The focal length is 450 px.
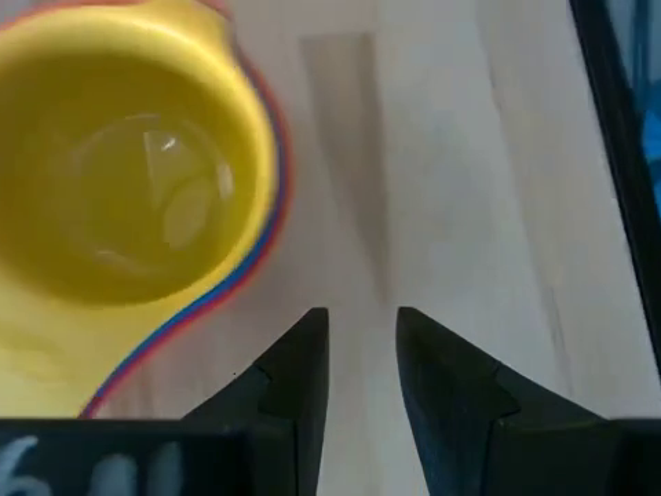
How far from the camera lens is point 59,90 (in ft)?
0.362

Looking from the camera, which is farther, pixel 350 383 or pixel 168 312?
pixel 350 383

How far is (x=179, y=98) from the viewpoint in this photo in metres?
0.130

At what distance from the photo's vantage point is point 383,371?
0.575 ft

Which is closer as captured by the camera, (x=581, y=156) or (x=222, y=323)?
(x=222, y=323)

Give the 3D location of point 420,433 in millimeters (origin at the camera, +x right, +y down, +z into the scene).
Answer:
(18, 37, 89)

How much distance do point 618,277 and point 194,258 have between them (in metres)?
0.186

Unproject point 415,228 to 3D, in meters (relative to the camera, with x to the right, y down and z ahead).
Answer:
(0.035, -0.008, 0.184)

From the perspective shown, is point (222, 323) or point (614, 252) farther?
point (614, 252)

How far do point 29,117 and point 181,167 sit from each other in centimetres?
5.0

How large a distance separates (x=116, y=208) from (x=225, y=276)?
0.061 meters

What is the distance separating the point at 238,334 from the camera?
0.165 meters

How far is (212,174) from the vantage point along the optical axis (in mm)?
155

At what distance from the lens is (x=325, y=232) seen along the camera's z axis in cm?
17.5

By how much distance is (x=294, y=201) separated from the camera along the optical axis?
0.174m

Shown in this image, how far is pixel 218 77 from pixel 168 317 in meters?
0.059

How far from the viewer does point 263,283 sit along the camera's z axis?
16.8 cm

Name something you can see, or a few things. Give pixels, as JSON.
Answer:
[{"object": "yellow cup", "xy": [110, 166]}]
